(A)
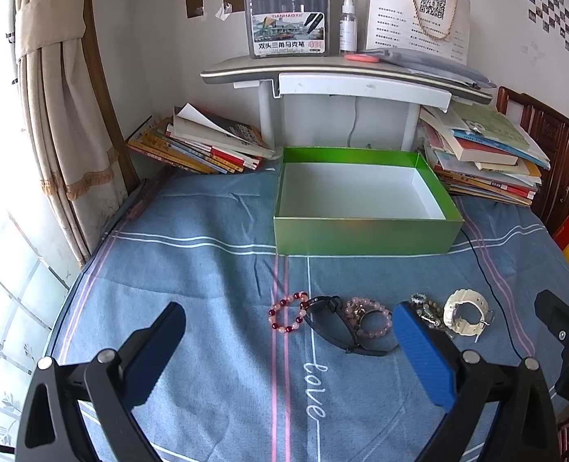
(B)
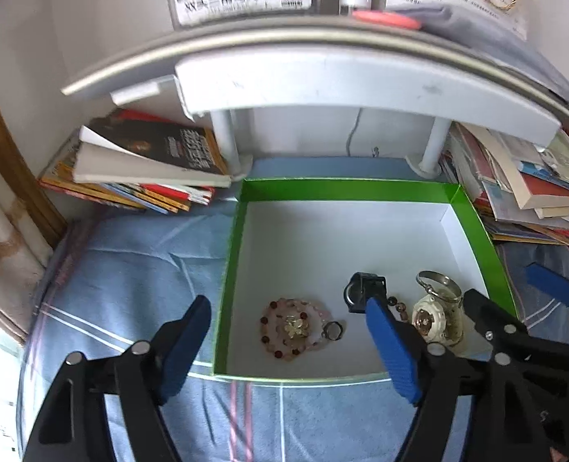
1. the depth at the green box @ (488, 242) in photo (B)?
Looks like 210 millimetres.
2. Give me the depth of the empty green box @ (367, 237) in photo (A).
About 335 millimetres from the camera.
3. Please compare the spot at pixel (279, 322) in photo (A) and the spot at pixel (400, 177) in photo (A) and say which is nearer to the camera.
I'd say the spot at pixel (279, 322) in photo (A).
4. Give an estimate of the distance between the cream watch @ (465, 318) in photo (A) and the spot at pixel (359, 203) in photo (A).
272 millimetres or so.
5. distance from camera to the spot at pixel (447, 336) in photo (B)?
Close to 200 millimetres.
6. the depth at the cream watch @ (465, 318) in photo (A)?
267 millimetres, roughly.
